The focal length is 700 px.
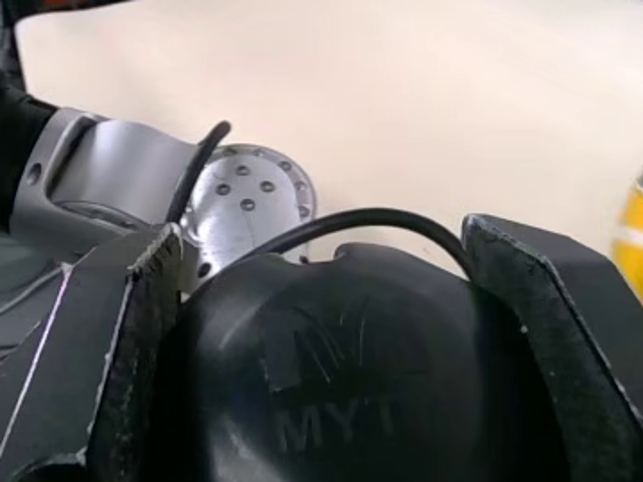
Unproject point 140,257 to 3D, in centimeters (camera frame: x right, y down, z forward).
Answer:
(-2.1, 0.2, 8.2)

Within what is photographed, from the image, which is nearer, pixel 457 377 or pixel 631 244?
pixel 457 377

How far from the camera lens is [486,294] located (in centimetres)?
8.7

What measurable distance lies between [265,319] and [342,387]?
0.011 meters

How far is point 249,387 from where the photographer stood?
73mm

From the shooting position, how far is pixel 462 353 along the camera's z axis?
0.251ft

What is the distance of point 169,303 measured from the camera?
0.089m

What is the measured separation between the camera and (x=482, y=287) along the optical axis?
88 mm

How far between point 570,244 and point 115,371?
5.2 cm

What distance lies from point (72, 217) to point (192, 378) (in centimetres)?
19.4

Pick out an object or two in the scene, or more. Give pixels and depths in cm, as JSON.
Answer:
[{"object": "handle", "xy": [337, 430], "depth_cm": 7.0}]

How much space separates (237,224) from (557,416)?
18.8 centimetres

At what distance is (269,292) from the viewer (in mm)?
80

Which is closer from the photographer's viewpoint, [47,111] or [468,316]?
[468,316]

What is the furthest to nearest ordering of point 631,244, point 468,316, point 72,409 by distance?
point 631,244
point 468,316
point 72,409

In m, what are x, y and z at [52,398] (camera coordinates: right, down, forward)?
(-0.024, 0.014, 0.062)

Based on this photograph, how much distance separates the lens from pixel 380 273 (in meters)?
0.084

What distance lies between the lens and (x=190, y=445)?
0.073m
